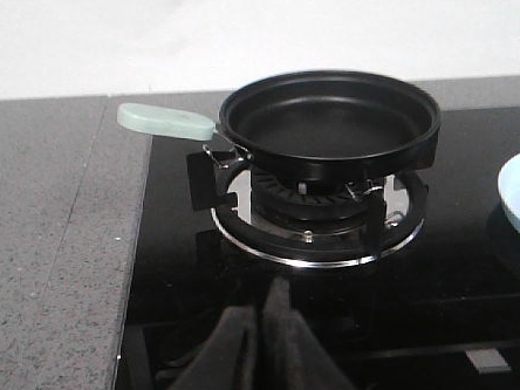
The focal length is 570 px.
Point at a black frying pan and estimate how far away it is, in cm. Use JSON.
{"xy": [328, 127], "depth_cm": 48.6}
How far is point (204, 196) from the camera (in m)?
0.447
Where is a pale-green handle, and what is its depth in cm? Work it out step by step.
Location: (156, 121)
Edges: (117, 114), (214, 130)
Apparent size = √((214 − 117)² + (130 − 114)²) = 98 px
Actual size ≈ 6.3 cm
Depth = focal length × actual size ÷ apparent size = 570 × 6.3 ÷ 98 = 36.6 cm
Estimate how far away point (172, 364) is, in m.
0.346
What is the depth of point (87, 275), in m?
0.420
